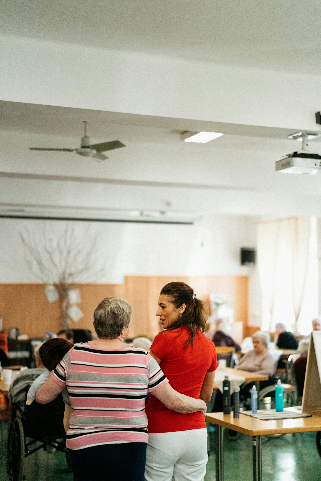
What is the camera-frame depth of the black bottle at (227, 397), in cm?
407.0
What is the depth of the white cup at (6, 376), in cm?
543.0
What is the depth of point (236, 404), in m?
4.023
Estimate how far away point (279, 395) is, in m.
4.281
